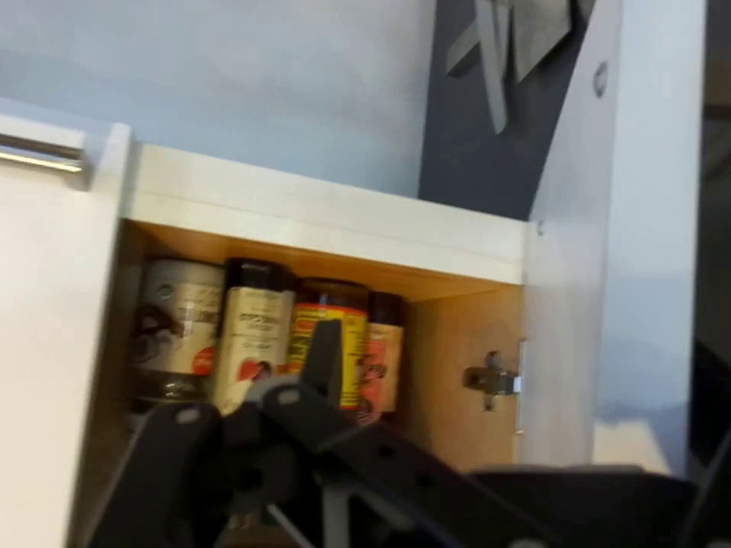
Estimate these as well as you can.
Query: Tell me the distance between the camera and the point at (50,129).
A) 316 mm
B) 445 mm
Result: A) 316 mm
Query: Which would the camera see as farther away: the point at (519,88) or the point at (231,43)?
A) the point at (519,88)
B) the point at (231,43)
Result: B) the point at (231,43)
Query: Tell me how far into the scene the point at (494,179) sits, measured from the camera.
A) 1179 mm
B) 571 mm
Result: B) 571 mm
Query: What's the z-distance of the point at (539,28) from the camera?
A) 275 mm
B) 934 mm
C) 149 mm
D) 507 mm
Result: D) 507 mm
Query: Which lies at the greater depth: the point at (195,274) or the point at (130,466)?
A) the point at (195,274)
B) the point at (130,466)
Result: A) the point at (195,274)
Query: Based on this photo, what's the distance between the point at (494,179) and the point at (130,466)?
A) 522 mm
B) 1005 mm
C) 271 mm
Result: A) 522 mm
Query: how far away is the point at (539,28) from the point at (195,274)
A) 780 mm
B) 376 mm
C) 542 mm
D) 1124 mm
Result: B) 376 mm
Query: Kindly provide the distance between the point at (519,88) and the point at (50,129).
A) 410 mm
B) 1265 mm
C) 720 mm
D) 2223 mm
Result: A) 410 mm
